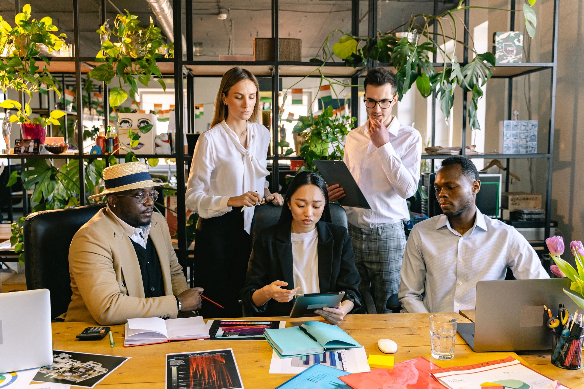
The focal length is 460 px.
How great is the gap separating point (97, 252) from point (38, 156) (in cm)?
152

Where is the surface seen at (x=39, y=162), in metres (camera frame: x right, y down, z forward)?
(-1.62, -0.20, 2.92)

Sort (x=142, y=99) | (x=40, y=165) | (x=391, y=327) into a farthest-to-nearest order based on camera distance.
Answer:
(x=142, y=99) > (x=40, y=165) > (x=391, y=327)

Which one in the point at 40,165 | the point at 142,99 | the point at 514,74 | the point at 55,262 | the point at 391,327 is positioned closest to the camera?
the point at 391,327

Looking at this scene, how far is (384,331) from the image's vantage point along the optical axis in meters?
1.51

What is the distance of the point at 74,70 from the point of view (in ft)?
9.97

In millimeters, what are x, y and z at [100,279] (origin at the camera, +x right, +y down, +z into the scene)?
(-696, 309, 1658)

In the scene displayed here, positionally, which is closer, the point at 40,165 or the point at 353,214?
the point at 353,214

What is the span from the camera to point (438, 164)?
225 inches

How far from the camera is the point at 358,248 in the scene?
7.81 ft

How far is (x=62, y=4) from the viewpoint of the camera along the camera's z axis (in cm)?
646

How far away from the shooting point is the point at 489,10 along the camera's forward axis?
4.79 meters

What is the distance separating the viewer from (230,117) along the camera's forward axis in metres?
2.38

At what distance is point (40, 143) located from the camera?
9.48ft

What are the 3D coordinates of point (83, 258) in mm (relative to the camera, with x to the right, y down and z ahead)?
(-764, 235, 1670)

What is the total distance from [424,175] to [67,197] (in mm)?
2843

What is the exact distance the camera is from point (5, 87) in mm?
2822

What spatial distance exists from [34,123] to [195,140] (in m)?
1.04

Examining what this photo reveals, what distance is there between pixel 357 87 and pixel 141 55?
1401 mm

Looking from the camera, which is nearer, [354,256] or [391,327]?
[391,327]

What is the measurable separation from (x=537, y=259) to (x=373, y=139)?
35.7 inches

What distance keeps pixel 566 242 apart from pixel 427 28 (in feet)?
6.42

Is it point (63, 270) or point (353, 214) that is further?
point (353, 214)
